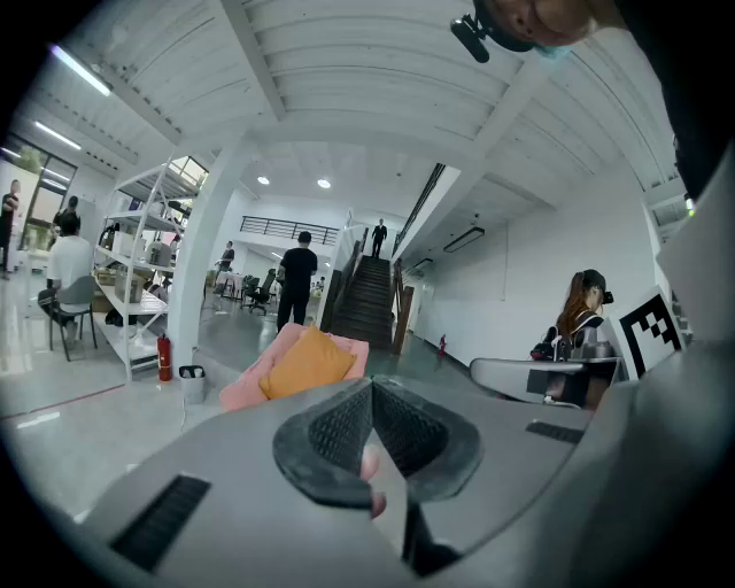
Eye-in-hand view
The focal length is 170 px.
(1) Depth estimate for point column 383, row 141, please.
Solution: 1.28 metres.
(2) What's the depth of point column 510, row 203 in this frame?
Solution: 1.83 metres.
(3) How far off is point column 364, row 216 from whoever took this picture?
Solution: 7.10 metres.
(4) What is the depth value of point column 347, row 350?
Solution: 1.14 metres.
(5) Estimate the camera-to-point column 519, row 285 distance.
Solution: 1.92 metres.
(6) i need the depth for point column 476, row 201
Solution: 2.07 metres.
